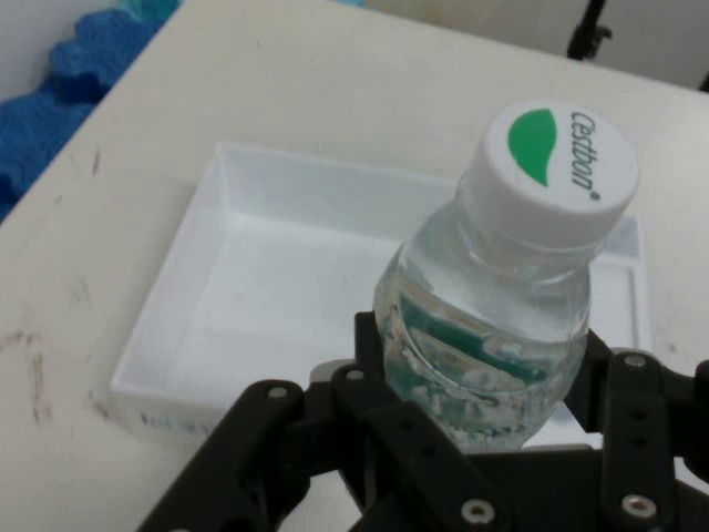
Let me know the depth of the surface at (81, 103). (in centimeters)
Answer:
about 70.8 cm
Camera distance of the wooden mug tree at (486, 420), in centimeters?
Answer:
not in view
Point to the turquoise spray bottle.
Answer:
not in this picture
